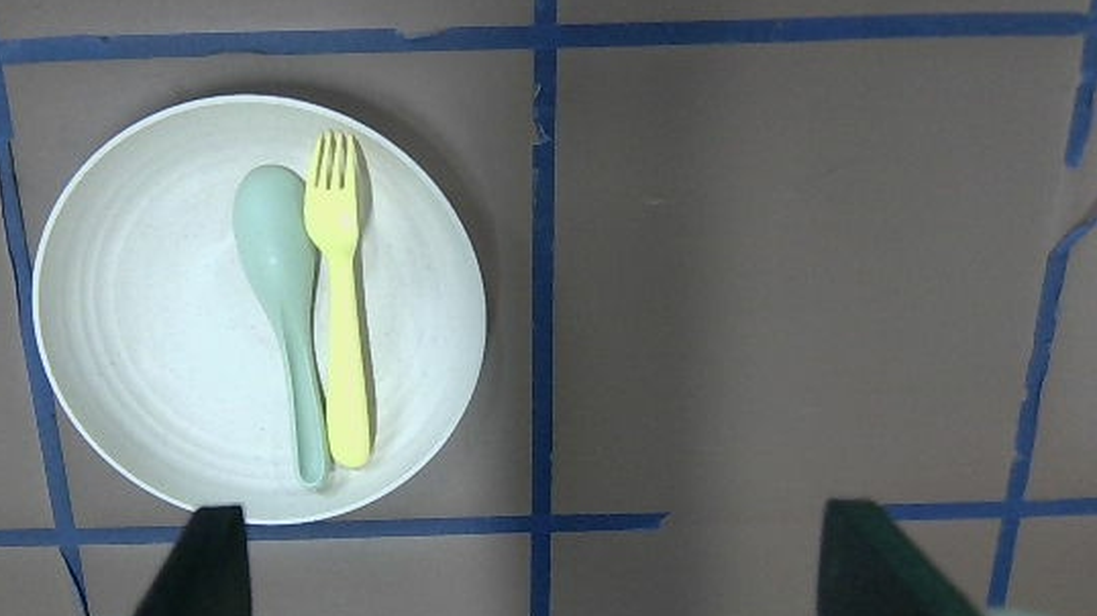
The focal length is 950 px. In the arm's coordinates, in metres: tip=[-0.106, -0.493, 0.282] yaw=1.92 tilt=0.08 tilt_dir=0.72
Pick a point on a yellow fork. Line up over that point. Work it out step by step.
Yellow fork: at (331, 209)
Where the gripper would land: (483, 206)
Error right in the image ≈ -0.065 m
Error up in the image ≈ 0.005 m
Image right, in the arm's axes = (cos(yaw), sin(yaw)) = (cos(1.92), sin(1.92)) = (-0.342, 0.940)
Image up, in the arm's axes = (-sin(yaw), cos(yaw)) = (-0.940, -0.342)
Move = error right · image right + error up · image up = -0.065 · (-0.342, 0.940) + 0.005 · (-0.940, -0.342) = (0.018, -0.063) m
New position = tip + move = (-0.106, -0.493) + (0.018, -0.063) = (-0.088, -0.556) m
Length of the move = √(0.018² + (-0.063)²) = 0.066 m
Lined up to begin with (within 0.02 m)? 0.066 ≥ 0.02, so no
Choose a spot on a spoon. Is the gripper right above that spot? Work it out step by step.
Spoon: at (280, 260)
Where the gripper would land: (483, 206)
Error right in the image ≈ -0.091 m
Error up in the image ≈ -0.018 m
Image right, in the arm's axes = (cos(yaw), sin(yaw)) = (cos(1.92), sin(1.92)) = (-0.342, 0.940)
Image up, in the arm's axes = (-sin(yaw), cos(yaw)) = (-0.940, -0.342)
Move = error right · image right + error up · image up = -0.091 · (-0.342, 0.940) + (-0.018) · (-0.940, -0.342) = (0.048, -0.079) m
New position = tip + move = (-0.106, -0.493) + (0.048, -0.079) = (-0.058, -0.572) m
Length of the move = √(0.048² + (-0.079)²) = 0.092 m
Lined up (within 0.02 m)? 0.092 ≥ 0.02, so no
